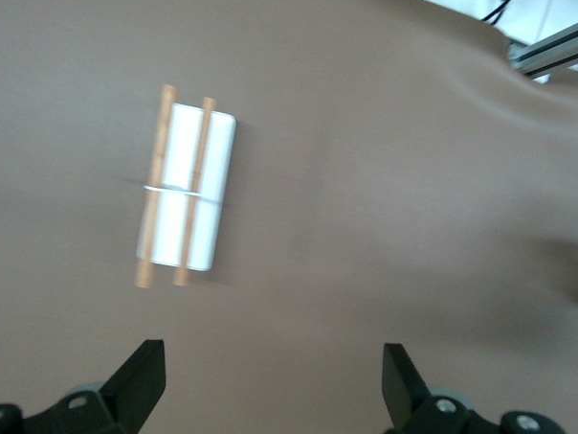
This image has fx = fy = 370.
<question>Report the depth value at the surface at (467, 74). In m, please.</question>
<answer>about 0.596 meters</answer>
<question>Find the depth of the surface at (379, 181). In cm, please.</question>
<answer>about 59.8 centimeters</answer>
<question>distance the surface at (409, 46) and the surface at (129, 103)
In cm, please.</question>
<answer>about 43.7 centimeters</answer>
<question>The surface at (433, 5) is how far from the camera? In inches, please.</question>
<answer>about 22.9 inches</answer>
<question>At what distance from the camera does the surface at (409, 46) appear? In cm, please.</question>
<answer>about 58.2 centimeters</answer>
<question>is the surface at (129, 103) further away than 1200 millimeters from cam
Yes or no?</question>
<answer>no</answer>
